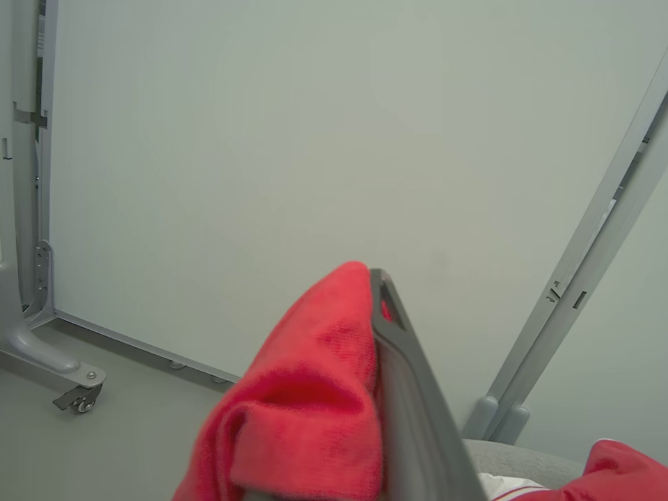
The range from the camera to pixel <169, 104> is 602 millimeters.
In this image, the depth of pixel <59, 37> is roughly 595 millimeters.
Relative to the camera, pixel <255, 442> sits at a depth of 58 millimeters.
